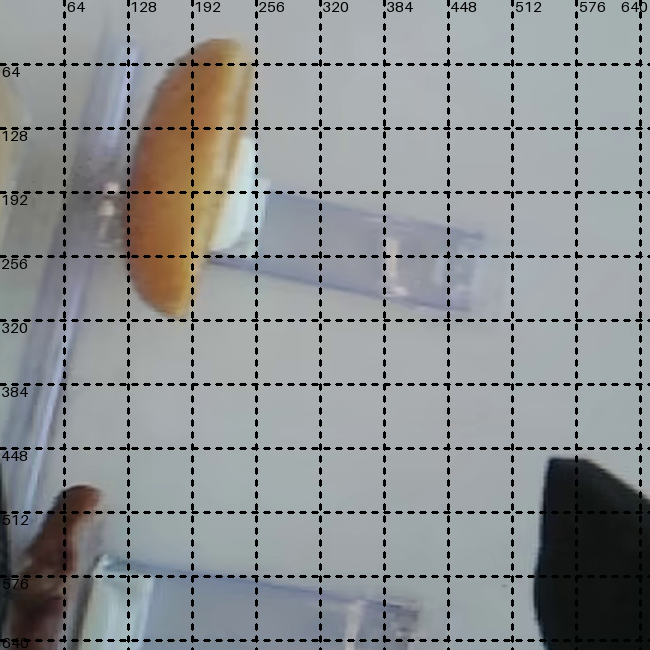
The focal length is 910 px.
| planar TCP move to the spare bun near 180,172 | Left 3 cm / up 1 cm |
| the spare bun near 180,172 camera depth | 26 cm |
